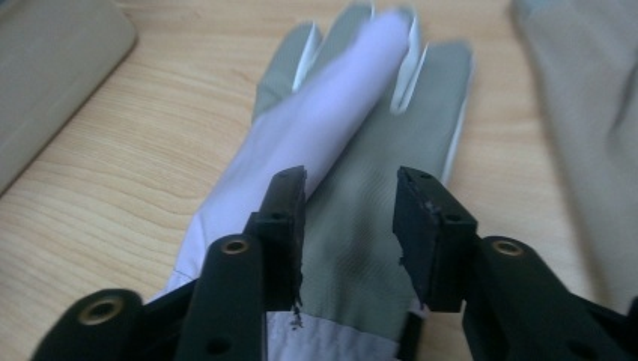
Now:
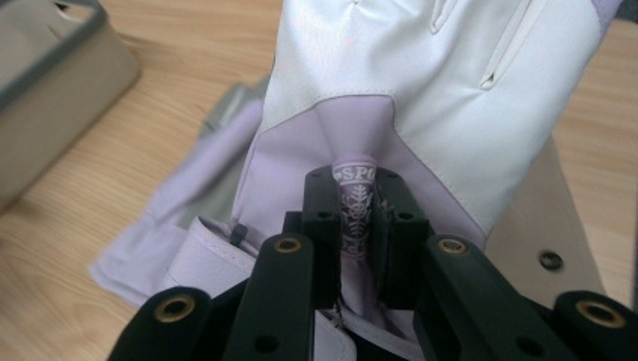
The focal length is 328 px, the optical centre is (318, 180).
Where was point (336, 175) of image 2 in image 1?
moved
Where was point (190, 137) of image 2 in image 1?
[234, 122]
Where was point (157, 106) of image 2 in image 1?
[170, 81]
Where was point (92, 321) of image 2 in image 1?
out of view
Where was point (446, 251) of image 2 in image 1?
on the gripper
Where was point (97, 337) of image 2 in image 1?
out of view
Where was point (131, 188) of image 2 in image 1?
[143, 219]
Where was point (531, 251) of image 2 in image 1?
out of view
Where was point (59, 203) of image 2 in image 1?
[19, 256]
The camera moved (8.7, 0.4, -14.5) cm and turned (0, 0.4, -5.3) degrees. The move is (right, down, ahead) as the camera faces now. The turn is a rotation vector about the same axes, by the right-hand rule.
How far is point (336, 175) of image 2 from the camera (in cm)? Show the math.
Match in image 1: it moved, so can't triangulate
Estimated depth ≈ 9.7 cm
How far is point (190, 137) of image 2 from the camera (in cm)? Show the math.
Match in image 1: (234, 122)
Lens distortion: small
With the camera's turn undone = (234, 122) rotated by (0, -0.4, 5.3) degrees = (237, 114)
Disparity in x = 237 − 190 = 47 px
Pixels from centre = 237 − 318 = -81 px
Depth = (focal length × move right − pixels from centre × move ahead) / disparity = (328 × 8.7 − (-81) × (-14.5)) / 47 = (2853.6 − 1174.5) / 47 = 1679.1 / 47 = 35.7 cm
